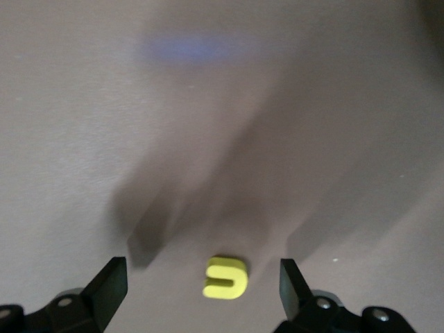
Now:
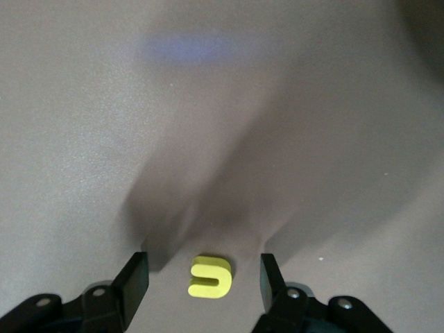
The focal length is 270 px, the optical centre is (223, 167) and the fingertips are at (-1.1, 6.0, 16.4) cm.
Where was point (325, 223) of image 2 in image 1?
[341, 225]
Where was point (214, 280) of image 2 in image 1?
[230, 281]
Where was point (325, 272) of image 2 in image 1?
[338, 273]
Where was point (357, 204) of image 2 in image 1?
[373, 206]
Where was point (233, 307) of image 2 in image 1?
[248, 308]
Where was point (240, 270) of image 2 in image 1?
[255, 271]
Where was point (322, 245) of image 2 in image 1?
[338, 246]
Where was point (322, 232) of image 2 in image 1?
[338, 234]
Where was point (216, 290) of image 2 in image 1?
[231, 291]
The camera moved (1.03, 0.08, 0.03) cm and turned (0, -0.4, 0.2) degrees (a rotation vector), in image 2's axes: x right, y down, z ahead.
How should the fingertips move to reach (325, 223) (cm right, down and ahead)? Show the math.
Same point in image 1: (341, 225)
Lens distortion: small
With the camera's turn undone = (341, 225) rotated by (0, 0.4, -0.2) degrees = (343, 225)
Disparity in x = 343 - 325 = 18 px
Pixels from centre = 343 - 223 = 120 px
Depth = (focal length × move right - pixels from centre × move ahead) / disparity = (270 × 1.03 - 120 × 0.03) / 18 = (278.1 - 3.6) / 18 = 274.5 / 18 = 15.2 cm
Right of the camera = (x - centre x) × depth / focal length = (325 - 223) × 15.2 / 270 = 5.7 cm
Down from the camera = (y - centre y) × depth / focal length = (223 - 167) × 15.2 / 270 = 3.2 cm
From the fingertips = (right, down, depth) - fingertips = (5.7, 3.2, 15.2) - (-1.1, 6.0, 16.4) = (6.8, -2.8, -1.2) cm
Would closing now pinch that exact spot? no
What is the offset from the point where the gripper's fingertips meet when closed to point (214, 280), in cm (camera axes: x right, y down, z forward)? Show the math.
Same point in image 1: (230, 281)
Lens distortion: small
With the camera's turn undone = (230, 281) rotated by (0, 0.4, -0.2) degrees = (232, 281)
Disparity in x = 232 - 214 = 18 px
Pixels from centre = 232 - 223 = 9 px
Depth = (focal length × move right - pixels from centre × move ahead) / disparity = (270 × 1.03 - 9 × 0.03) / 18 = (278.1 - 0.27) / 18 = 277.83 / 18 = 15.4 cm
Right of the camera = (x - centre x) × depth / focal length = (214 - 223) × 15.4 / 270 = -0.5 cm
Down from the camera = (y - centre y) × depth / focal length = (280 - 167) × 15.4 / 270 = 6.4 cm
From the fingertips = (right, down, depth) - fingertips = (-0.5, 6.4, 15.4) - (-1.1, 6.0, 16.4) = (0.6, 0.4, -1.0) cm
Would closing now pinch that exact spot? yes
